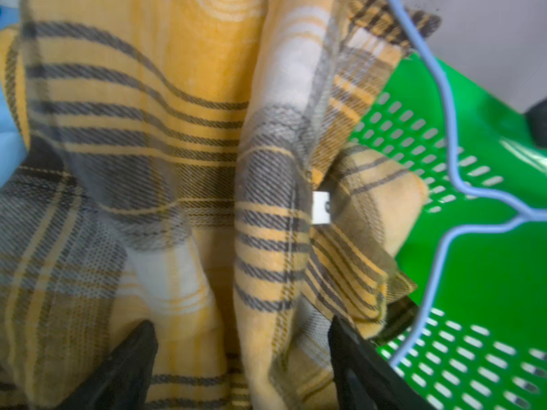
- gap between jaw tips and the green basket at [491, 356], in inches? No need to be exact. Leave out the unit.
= 5
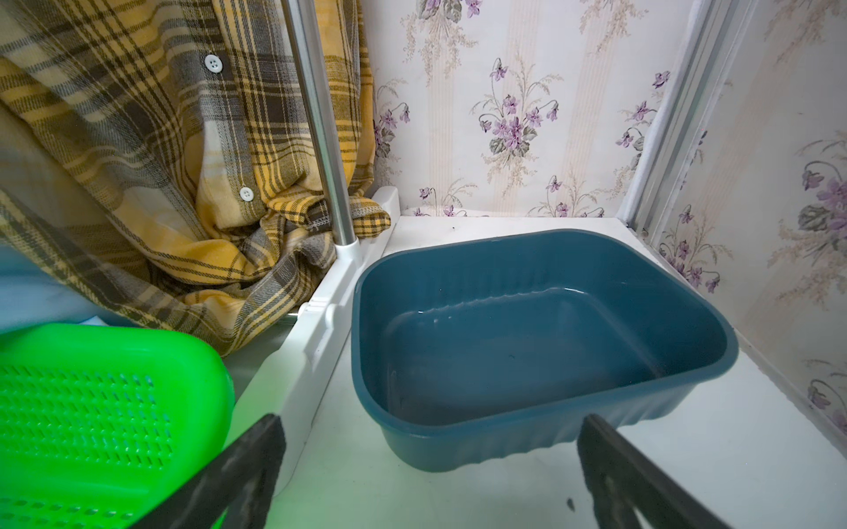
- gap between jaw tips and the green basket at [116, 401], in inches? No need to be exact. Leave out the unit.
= 7
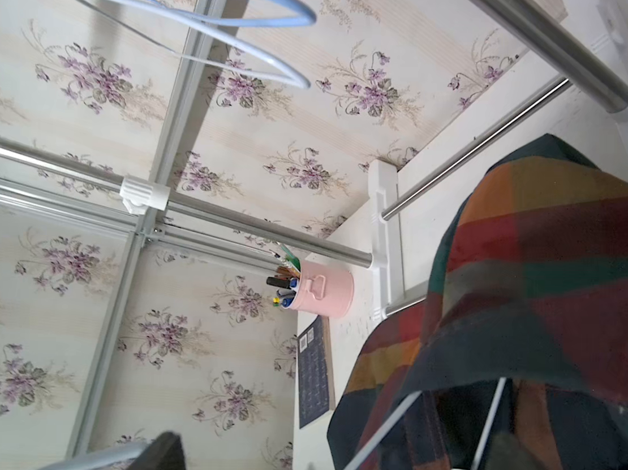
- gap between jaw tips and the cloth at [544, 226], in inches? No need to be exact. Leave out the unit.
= 7
